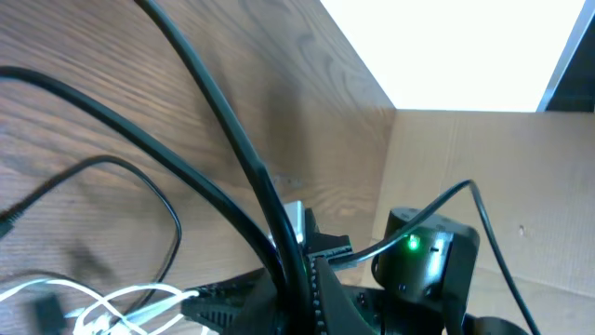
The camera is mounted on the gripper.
Q: In this picture, how far from the camera is pixel <486, 289>?
A: Roughly 745 mm
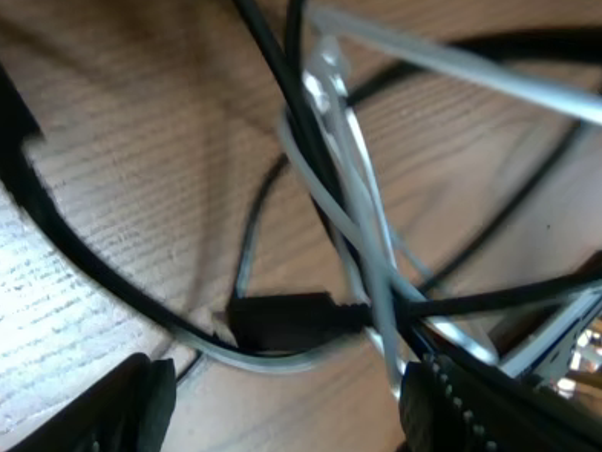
Q: In this picture, how far from the camera is pixel <241, 278>?
A: Roughly 194 mm
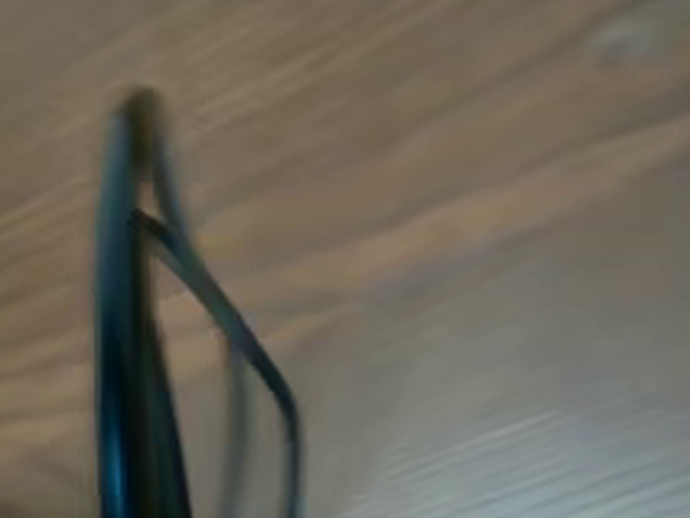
Q: In this picture, how far from the camera is pixel <310, 11>?
A: Roughly 374 mm
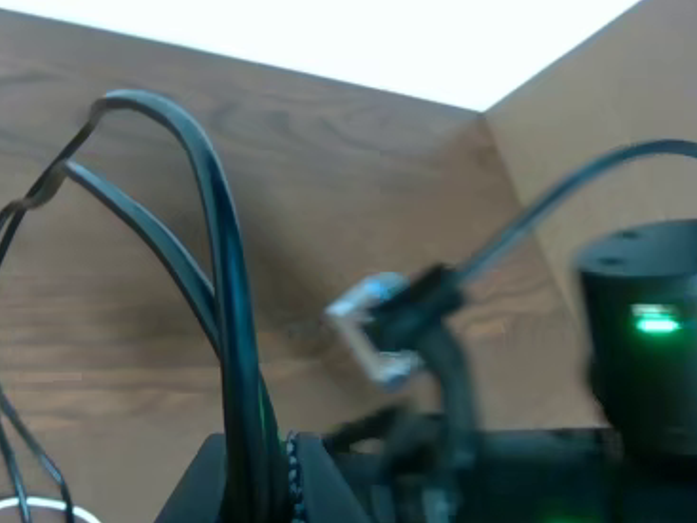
Q: In this picture, how far from the camera is pixel <103, 172>?
A: Roughly 486 mm
